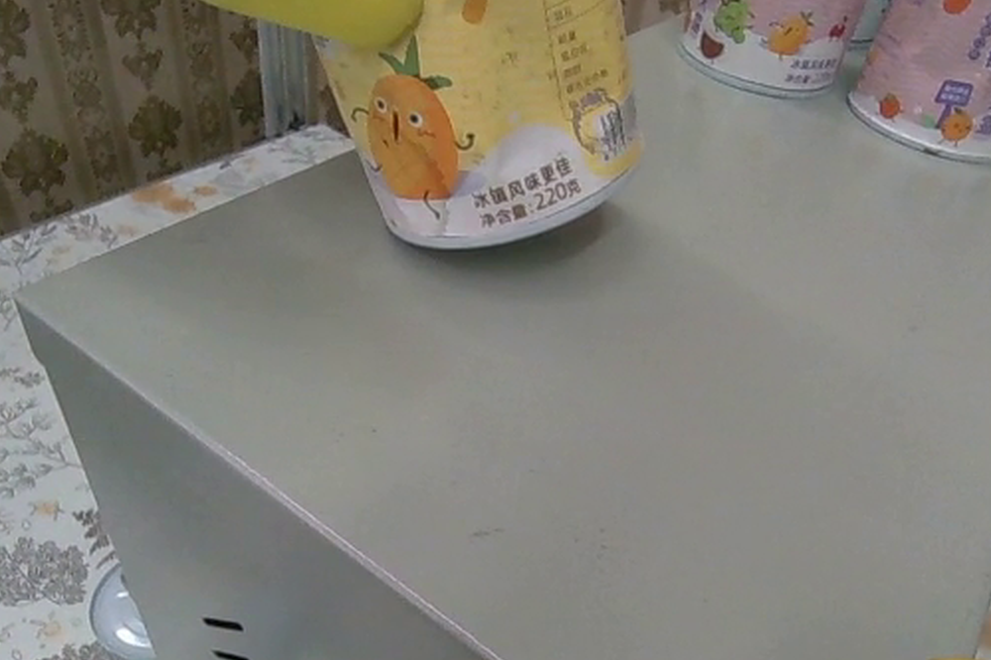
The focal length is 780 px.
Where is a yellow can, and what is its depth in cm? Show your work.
Position in the image: (494, 125)
Edge pixels: (346, 116), (626, 54)
Span in the image = √((626 − 346)² + (116 − 54)²) = 287 px
True span ≈ 6.7 cm
Distance from the camera = focal length × true span / span in the image = 780 × 6.7 / 287 = 18.2 cm
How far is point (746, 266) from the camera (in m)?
0.230
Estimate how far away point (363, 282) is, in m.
0.197
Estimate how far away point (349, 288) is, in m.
0.194
